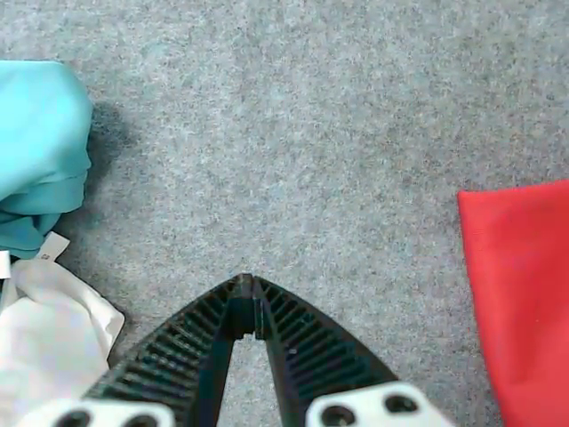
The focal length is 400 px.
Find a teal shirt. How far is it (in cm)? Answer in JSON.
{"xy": [36, 143], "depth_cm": 18.7}
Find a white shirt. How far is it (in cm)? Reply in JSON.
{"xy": [40, 348], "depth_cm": 19.6}
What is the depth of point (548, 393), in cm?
22.2
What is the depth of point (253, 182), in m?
0.233
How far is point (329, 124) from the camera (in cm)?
22.9
